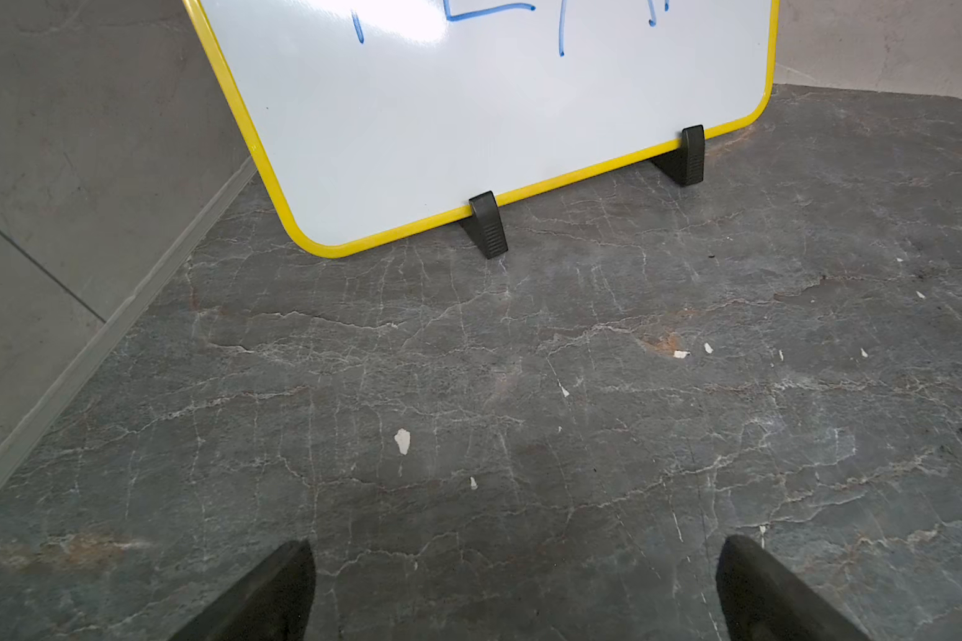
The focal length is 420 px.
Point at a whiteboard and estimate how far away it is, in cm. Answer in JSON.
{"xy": [411, 93], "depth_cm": 19.2}
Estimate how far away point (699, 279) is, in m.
0.22
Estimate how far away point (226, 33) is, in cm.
16.2
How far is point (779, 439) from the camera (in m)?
0.17
